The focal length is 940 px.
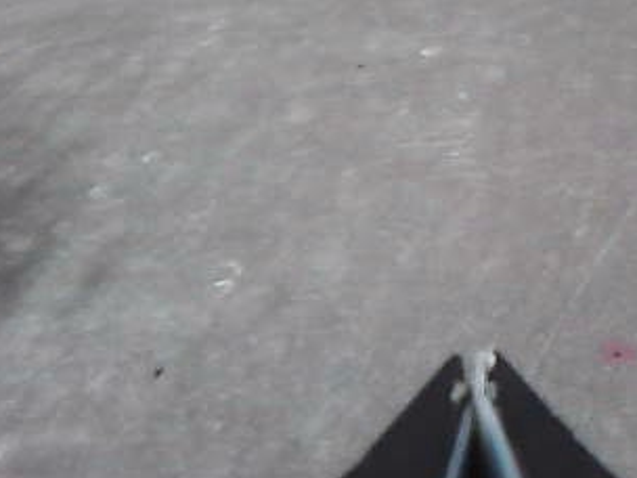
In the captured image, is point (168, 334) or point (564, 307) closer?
point (564, 307)

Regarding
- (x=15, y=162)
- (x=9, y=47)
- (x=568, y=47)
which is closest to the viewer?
(x=568, y=47)

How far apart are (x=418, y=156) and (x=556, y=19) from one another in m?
0.149

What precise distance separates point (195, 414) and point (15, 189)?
0.210 metres

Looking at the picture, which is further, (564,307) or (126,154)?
(126,154)

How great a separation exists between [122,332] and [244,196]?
0.297 ft

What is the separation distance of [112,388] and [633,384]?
0.178 m

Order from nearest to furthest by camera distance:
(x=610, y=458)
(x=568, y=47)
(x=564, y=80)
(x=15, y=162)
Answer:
(x=610, y=458)
(x=564, y=80)
(x=568, y=47)
(x=15, y=162)

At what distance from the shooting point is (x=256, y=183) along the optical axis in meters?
0.439

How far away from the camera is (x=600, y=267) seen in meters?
0.329

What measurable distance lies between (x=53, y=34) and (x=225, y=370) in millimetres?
403

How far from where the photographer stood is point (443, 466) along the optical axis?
0.312 ft

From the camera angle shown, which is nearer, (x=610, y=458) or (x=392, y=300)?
(x=610, y=458)

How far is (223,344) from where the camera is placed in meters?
0.350

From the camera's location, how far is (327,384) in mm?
318

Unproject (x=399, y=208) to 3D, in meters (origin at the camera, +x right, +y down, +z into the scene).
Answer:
(0.033, -0.013, 0.394)

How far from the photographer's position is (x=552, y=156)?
39.7 cm

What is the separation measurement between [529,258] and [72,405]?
16.7 centimetres

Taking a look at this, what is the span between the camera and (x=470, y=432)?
0.107m

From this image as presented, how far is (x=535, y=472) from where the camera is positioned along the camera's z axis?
9.2 centimetres

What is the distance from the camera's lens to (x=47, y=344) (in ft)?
1.235

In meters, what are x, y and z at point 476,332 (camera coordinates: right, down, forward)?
(0.054, 0.032, 0.320)

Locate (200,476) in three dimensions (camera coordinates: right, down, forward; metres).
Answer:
(-0.035, 0.072, 0.300)
